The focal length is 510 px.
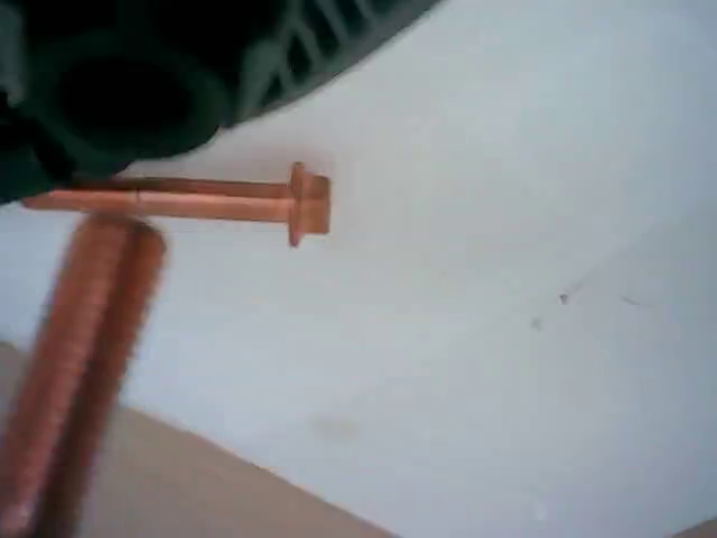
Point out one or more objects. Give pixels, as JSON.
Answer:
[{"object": "blurred threaded copper rod", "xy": [77, 360]}]

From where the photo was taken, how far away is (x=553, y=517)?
0.657 feet
